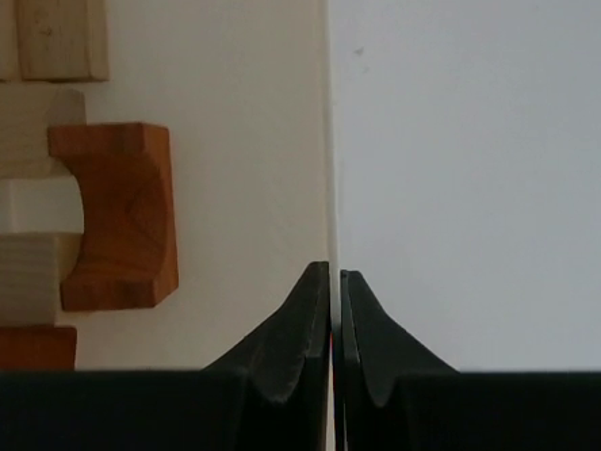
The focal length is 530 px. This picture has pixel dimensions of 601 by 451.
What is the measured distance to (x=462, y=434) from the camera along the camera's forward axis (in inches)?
1.23

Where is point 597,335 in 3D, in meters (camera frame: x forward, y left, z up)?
(0.482, -0.278, -0.103)

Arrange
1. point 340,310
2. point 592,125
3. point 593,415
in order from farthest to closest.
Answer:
1. point 592,125
2. point 340,310
3. point 593,415

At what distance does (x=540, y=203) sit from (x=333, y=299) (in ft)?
1.373

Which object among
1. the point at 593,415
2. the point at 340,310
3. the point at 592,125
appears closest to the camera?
the point at 593,415

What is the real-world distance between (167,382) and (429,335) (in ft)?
1.602

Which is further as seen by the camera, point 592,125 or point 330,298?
point 592,125

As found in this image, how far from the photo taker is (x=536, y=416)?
3.1 cm

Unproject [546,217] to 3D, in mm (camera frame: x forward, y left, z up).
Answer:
(472, -225, 7)

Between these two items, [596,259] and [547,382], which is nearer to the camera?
[547,382]

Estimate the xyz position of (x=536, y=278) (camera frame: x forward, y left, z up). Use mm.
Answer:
(480, -219, -49)

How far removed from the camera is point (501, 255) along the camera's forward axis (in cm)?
48.1

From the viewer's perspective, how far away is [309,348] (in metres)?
0.087

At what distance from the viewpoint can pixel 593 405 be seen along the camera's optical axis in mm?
32

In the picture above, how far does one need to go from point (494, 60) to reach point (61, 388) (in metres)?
0.499

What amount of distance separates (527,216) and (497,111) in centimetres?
9.9

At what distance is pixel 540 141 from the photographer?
0.467 metres

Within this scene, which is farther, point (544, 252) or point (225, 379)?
point (544, 252)

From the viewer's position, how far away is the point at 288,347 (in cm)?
8.7

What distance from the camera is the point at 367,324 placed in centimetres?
9.7

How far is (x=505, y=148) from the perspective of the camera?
47.1 centimetres
